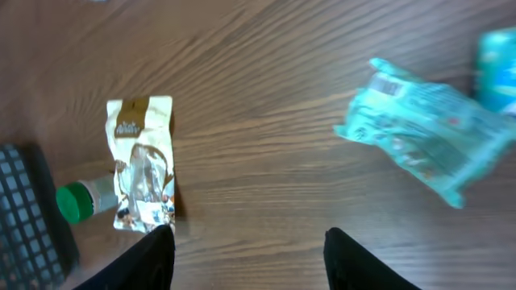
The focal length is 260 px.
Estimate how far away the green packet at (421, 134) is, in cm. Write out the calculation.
Real span: about 7.4 cm
Edges: (403, 168), (449, 86)
Span in the image = sqrt((449 - 403)^2 + (168 - 86)^2) = 94 px
Depth = focal length * real span / span in the image = 260 * 7.4 / 94 = 20.5 cm
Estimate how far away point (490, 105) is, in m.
0.195
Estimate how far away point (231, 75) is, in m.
0.321
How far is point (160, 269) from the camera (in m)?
0.077
